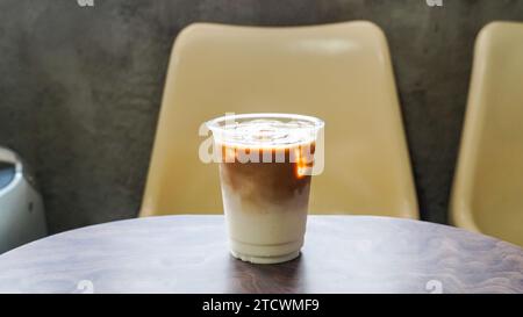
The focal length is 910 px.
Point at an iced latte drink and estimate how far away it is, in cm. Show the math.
Position in the image: (265, 181)
Edges: (265, 114), (266, 263)
Span in pixels = sqrt((266 - 265)^2 + (263 - 114)^2) = 149 px
Physical span ≈ 12.7 cm
Distance from the camera = focal length * physical span / span in pixels = 910 * 12.7 / 149 = 77.6 cm
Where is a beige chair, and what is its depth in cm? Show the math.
Position in the image: (285, 85)
Edges: (162, 106), (401, 122)
Span in pixels = sqrt((401 - 162)^2 + (122 - 106)^2) = 240 px
Physical span ≈ 34.5 cm
Distance from the camera = focal length * physical span / span in pixels = 910 * 34.5 / 240 = 130.8 cm
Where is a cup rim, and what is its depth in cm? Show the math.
Position in the image: (262, 115)
Edges: (206, 122), (322, 120)
Span in pixels = sqrt((322 - 206)^2 + (122 - 120)^2) = 116 px
Physical span ≈ 10.1 cm
Distance from the camera = focal length * physical span / span in pixels = 910 * 10.1 / 116 = 79.2 cm
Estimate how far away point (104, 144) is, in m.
1.45
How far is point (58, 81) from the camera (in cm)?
142.6
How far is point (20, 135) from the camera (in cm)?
145.7
